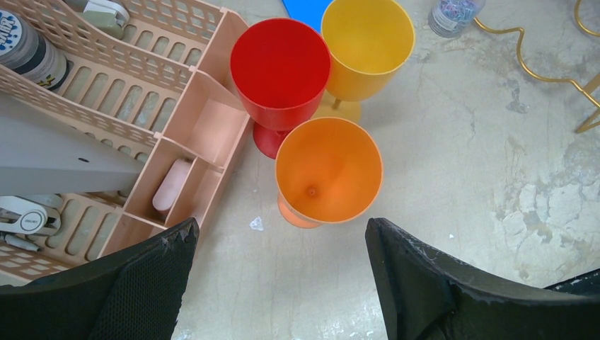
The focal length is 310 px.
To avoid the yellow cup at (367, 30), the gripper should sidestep left.
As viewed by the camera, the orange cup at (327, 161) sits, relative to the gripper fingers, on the right.
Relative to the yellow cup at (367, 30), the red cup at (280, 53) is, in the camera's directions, 0.085 meters left, 0.036 meters down and 0.032 meters back.
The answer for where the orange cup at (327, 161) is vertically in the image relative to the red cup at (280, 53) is down.
